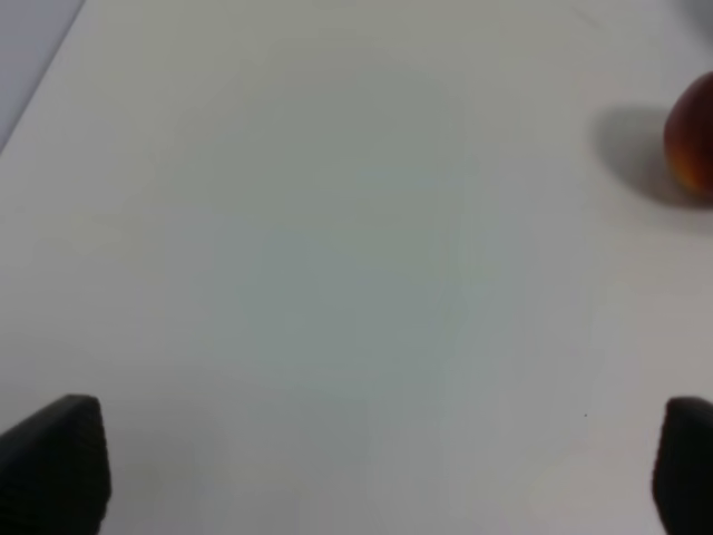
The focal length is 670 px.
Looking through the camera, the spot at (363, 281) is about 39cm away.
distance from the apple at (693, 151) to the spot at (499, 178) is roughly 11cm
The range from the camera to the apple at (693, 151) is 39cm.
